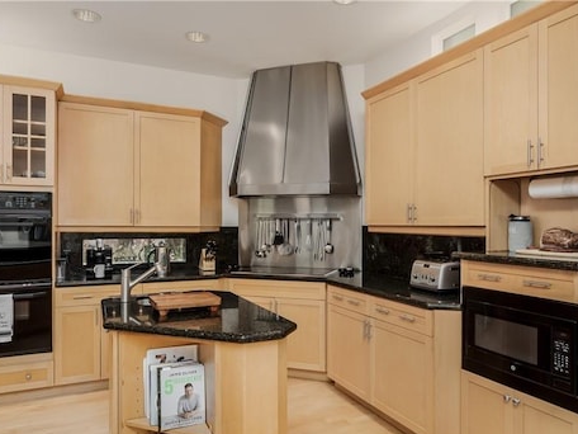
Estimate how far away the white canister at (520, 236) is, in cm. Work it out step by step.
Edge pixels: (514, 214), (514, 253)
Real span ≈ 22.8 cm
Span in the image = 253 − 214 = 39 px
Focal length ≈ 480 px
Distance from the camera = focal length × real span ÷ span in the image = 480 × 22.8 ÷ 39 = 280.6 cm
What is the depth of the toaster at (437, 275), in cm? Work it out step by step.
Edge pixels: (410, 274), (459, 277)
Real span ≈ 30.8 cm
Span in the image = √((459 − 410)² + (277 − 274)²) = 49 px
Distance from the camera = focal length × real span ÷ span in the image = 480 × 30.8 ÷ 49 = 301.7 cm
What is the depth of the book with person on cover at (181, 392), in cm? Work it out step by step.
Edge pixels: (180, 363), (180, 428)
Real span ≈ 27.1 cm
Span in the image = 428 − 363 = 65 px
Distance from the camera = focal length × real span ÷ span in the image = 480 × 27.1 ÷ 65 = 200.1 cm
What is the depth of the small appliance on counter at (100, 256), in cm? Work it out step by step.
Edge pixels: (97, 238), (97, 279)
Real span ≈ 37.6 cm
Span in the image = 279 − 238 = 41 px
Distance from the camera = focal length × real span ÷ span in the image = 480 × 37.6 ÷ 41 = 440.2 cm
